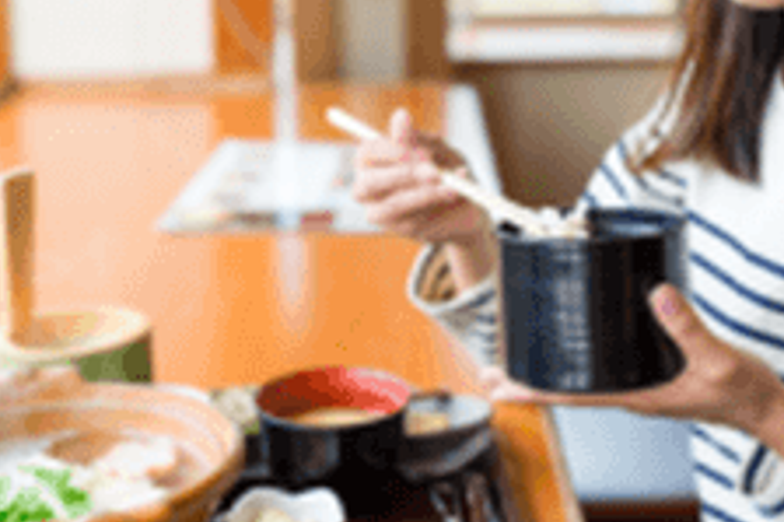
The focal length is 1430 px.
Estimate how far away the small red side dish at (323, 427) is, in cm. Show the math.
Opposite edges: (254, 399), (409, 398)
True span ≈ 10.8 cm
Span in pixels = √((409 − 254)² + (399 − 398)²) = 155 px
Distance from the camera = focal length × true span ÷ span in pixels = 1430 × 10.8 ÷ 155 = 99.6 cm
